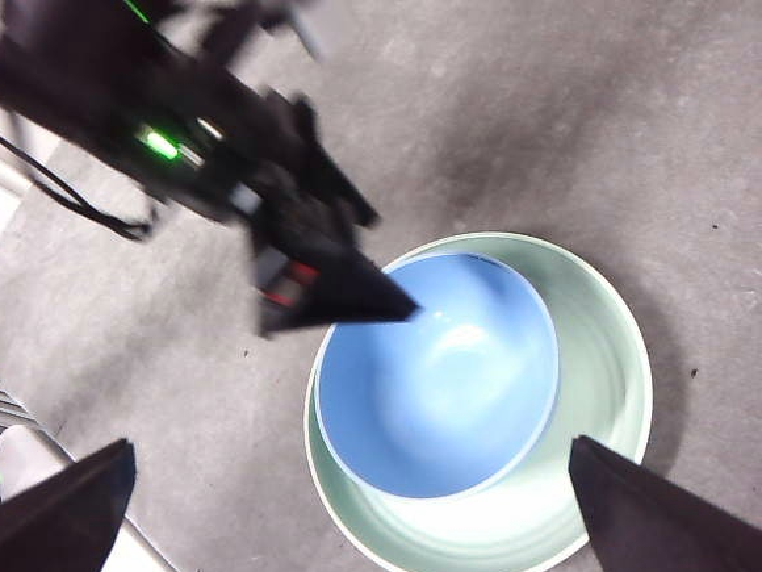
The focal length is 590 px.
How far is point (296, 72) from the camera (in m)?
0.570
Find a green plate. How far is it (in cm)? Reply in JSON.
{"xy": [497, 535], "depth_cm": 31.5}
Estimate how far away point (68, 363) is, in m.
0.572
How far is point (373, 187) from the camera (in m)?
0.459
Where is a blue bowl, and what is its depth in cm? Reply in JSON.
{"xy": [434, 401], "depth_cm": 35.9}
